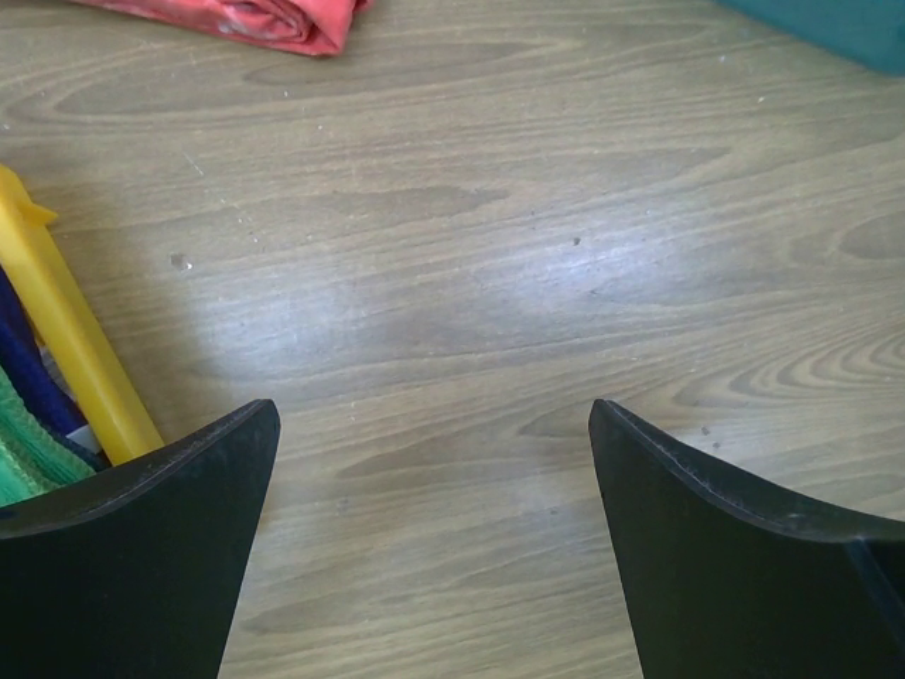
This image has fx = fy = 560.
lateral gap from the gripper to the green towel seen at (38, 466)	14.0 centimeters left
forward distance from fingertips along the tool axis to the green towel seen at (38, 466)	1.0 centimeters
